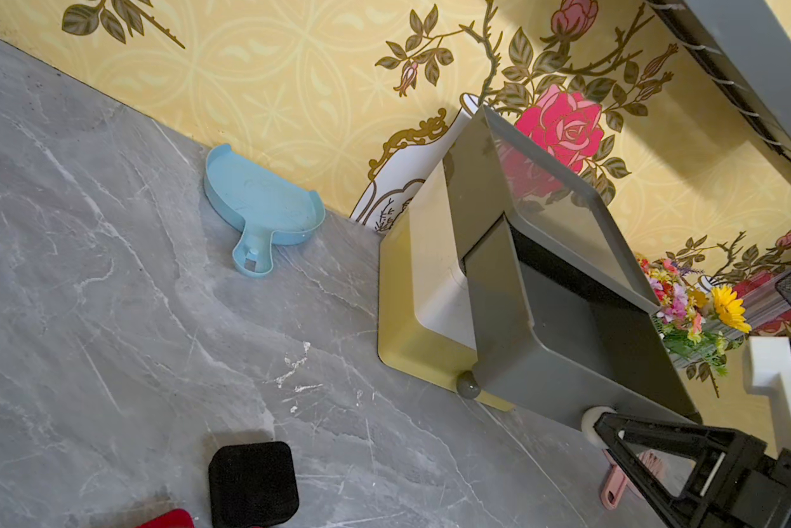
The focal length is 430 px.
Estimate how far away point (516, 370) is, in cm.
29.4
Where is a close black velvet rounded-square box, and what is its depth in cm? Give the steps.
Pixel: (251, 472)
Endpoints: (209, 492), (296, 485)
Size in the image = sqrt((296 - 209)**2 + (492 - 485)**2) = 87 px
Physical size ~ 6.1 cm
Distance from the camera = focal length * physical size / size in the image = 430 * 6.1 / 87 = 30.1 cm
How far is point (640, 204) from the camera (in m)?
0.638
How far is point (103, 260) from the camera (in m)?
0.361
